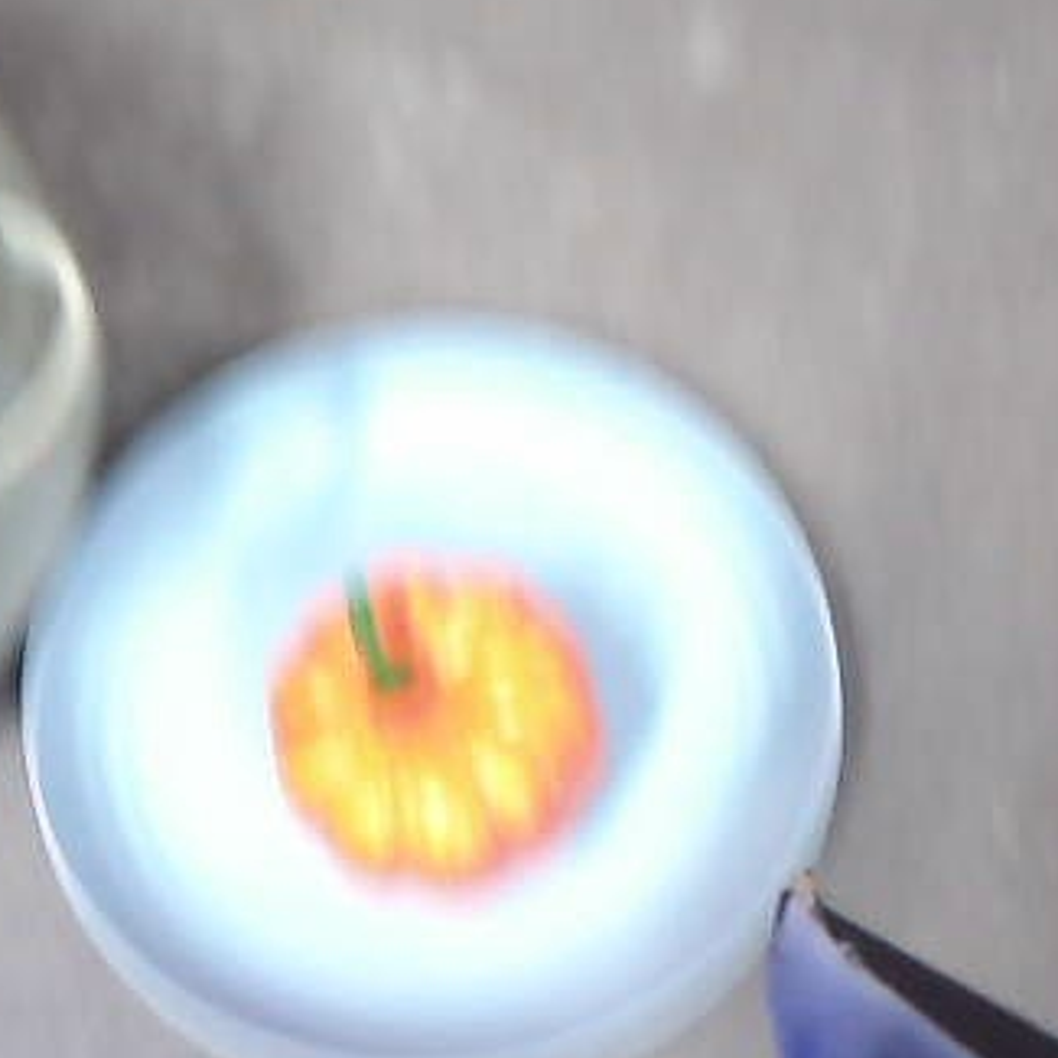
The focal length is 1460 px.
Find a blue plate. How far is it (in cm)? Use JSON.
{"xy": [441, 437], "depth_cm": 40.3}
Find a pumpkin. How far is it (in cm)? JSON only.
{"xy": [434, 714], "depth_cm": 32.5}
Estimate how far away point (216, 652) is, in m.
0.395
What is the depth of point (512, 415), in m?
0.397
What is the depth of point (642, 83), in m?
0.441
